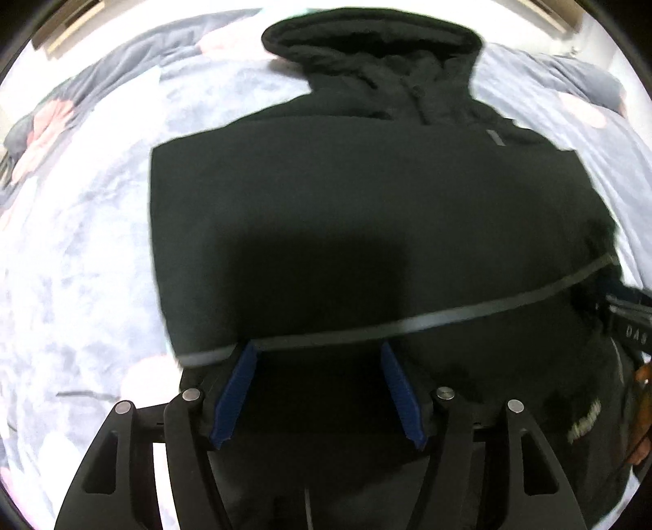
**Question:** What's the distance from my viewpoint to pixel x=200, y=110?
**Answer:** 213 millimetres.

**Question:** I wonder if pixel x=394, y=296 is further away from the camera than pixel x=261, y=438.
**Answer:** Yep.

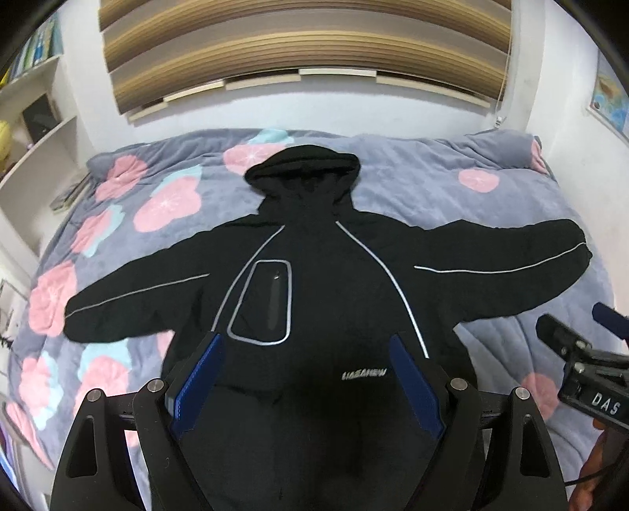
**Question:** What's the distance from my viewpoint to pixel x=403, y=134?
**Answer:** 792 millimetres.

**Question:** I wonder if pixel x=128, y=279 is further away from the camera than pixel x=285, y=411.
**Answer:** Yep.

